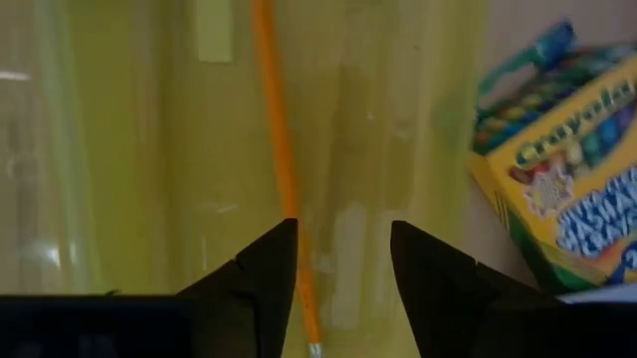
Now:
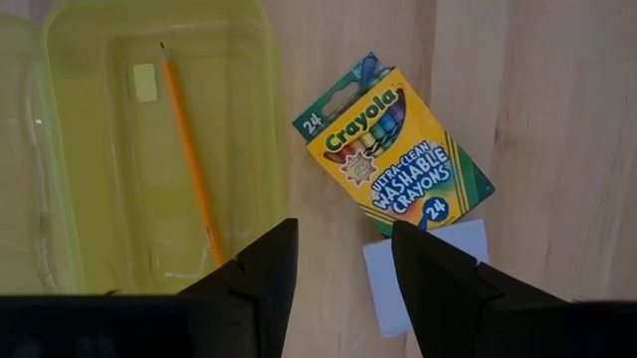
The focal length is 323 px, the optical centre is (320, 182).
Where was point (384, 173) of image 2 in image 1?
[580, 201]
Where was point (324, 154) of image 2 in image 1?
[509, 170]
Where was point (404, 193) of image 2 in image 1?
[601, 230]
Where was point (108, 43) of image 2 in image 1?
out of view
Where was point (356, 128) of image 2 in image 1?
[563, 135]
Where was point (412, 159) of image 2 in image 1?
[623, 184]
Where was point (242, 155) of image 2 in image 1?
[356, 157]
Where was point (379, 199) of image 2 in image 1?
[565, 236]
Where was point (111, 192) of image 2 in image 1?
[147, 200]
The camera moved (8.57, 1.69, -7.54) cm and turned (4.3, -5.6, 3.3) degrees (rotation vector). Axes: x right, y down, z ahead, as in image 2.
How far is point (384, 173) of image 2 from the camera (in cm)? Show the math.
In image 1: (580, 201)
Lens distortion: small
With the camera's turn undone = (580, 201) rotated by (-4.3, 5.6, -3.3) degrees = (640, 211)
Disparity in x = 640 − 384 = 256 px
Pixels from centre = 640 − 320 = 320 px
Depth = (focal length × move right − pixels from centre × move ahead) / disparity = (323 × 8.57 − 320 × (-7.54)) / 256 = (2768.11 − (-2412.8)) / 256 = 5180.91 / 256 = 20.2 cm
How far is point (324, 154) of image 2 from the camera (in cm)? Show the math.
In image 1: (509, 170)
Lens distortion: small
With the camera's turn undone = (509, 170) rotated by (-4.3, 5.6, -3.3) degrees = (553, 182)
Disparity in x = 553 − 324 = 229 px
Pixels from centre = 553 − 320 = 233 px
Depth = (focal length × move right − pixels from centre × move ahead) / disparity = (323 × 8.57 − 233 × (-7.54)) / 229 = (2768.11 − (-1756.82)) / 229 = 4524.93 / 229 = 19.8 cm
